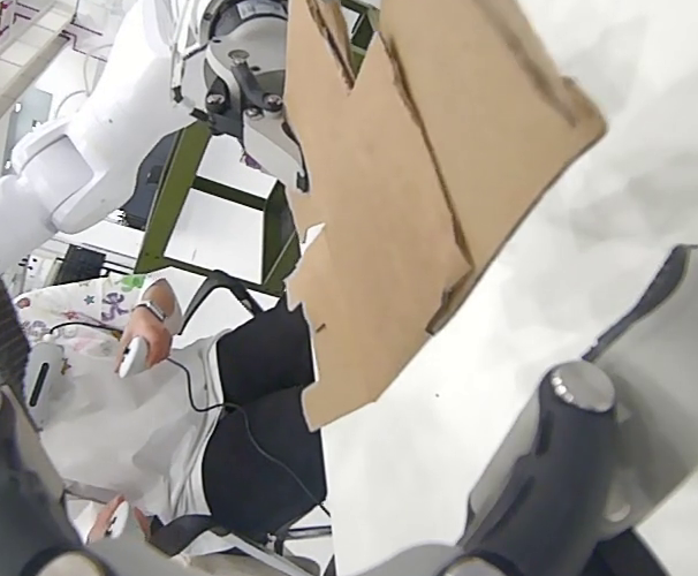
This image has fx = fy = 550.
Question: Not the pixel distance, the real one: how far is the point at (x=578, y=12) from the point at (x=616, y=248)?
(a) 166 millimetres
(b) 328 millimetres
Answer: a

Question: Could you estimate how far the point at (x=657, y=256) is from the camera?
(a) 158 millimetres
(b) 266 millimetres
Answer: b

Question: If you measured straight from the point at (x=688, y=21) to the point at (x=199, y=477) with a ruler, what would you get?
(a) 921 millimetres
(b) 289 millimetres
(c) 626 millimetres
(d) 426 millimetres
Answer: a

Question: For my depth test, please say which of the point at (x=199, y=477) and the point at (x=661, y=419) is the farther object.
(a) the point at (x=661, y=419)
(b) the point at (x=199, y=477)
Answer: b

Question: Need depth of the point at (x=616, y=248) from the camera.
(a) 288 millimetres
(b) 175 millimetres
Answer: a

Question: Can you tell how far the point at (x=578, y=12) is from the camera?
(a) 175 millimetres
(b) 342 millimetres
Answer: b

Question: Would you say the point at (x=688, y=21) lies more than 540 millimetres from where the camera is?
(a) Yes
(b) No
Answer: b

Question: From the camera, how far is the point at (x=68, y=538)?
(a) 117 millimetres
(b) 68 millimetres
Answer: b

